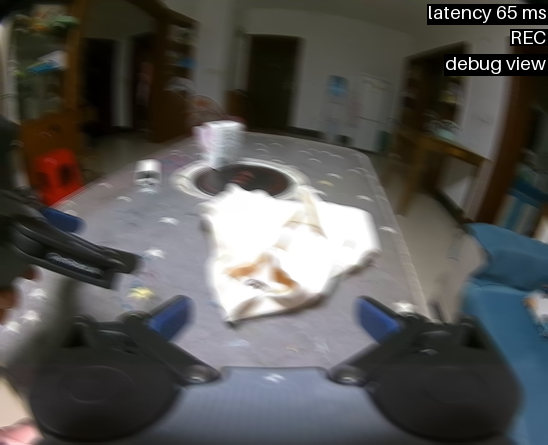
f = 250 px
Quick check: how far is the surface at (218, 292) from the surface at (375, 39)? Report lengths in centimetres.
Looks like 528.6 centimetres.

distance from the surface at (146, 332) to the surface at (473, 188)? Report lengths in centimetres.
roughly 272.5 centimetres

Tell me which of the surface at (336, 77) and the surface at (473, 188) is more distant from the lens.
The surface at (336, 77) sits farther back.

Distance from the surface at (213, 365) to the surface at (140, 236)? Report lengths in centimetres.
24.4 centimetres

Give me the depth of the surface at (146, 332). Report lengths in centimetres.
I'd estimate 7.2 centimetres.

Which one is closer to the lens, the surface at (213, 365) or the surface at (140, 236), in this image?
The surface at (213, 365) is closer to the camera.

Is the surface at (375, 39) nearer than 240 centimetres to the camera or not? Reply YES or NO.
NO.

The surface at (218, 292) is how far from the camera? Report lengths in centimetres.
Roughly 25.6 centimetres from the viewpoint.

